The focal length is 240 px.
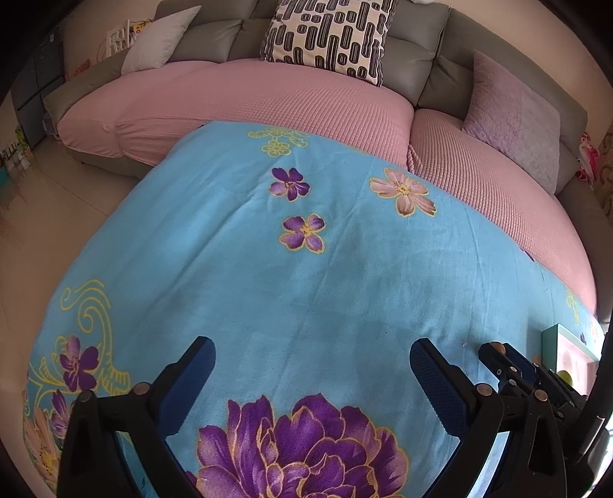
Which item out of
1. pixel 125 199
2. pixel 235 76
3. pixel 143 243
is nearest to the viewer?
pixel 143 243

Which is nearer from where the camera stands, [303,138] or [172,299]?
[172,299]

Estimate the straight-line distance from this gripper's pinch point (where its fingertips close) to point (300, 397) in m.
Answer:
0.05

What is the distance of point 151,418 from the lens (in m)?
0.05

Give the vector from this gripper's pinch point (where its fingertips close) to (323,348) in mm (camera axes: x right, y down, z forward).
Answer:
(10, 21, 30)

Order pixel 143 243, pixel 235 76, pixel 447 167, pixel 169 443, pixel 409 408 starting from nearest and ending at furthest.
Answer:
pixel 169 443 → pixel 409 408 → pixel 143 243 → pixel 447 167 → pixel 235 76

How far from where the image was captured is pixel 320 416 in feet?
0.45

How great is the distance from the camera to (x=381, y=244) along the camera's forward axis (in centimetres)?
21.2

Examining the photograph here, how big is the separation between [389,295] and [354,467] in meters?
0.14

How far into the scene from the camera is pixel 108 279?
14.5cm

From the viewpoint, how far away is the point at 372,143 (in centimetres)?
34.5

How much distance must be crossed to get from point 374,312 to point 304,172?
0.536ft

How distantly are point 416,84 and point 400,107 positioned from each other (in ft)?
0.78

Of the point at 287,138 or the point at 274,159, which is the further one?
the point at 287,138

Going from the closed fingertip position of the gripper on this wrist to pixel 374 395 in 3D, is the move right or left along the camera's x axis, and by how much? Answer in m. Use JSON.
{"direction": "right", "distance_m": 0.046}

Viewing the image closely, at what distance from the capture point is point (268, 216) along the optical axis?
0.21m

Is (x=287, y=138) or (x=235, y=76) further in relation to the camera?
(x=235, y=76)

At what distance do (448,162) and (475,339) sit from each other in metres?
0.33

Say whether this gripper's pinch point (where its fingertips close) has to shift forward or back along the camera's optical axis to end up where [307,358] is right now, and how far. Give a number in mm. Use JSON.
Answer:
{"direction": "forward", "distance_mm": 25}

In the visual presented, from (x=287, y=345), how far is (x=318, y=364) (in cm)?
2.6

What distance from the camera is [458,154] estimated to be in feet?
1.23

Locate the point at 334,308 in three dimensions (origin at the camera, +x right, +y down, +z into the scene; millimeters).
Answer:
(18, 30, 177)

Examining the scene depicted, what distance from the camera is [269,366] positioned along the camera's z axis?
148 mm

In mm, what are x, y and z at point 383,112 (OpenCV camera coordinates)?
(159, -342, 411)

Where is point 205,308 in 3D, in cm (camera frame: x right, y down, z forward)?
(-7.7, 2.8, 15.8)

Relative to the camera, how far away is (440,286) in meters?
0.20

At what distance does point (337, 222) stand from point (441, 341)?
145mm
